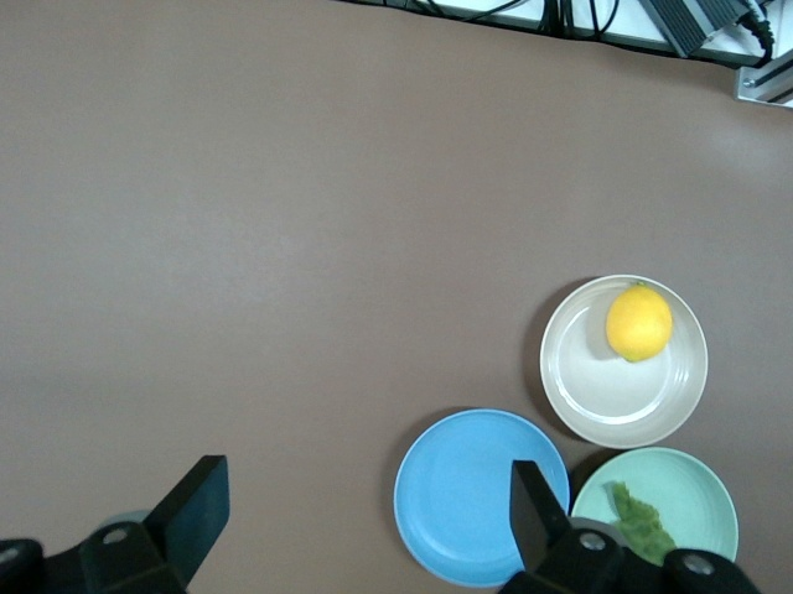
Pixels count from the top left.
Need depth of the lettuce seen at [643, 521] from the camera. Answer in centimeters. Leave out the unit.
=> 55.0
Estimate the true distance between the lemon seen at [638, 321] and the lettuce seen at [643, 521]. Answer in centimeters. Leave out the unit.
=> 23.9
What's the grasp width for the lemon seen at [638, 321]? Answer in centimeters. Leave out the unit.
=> 7.5
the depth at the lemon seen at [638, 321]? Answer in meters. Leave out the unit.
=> 0.511
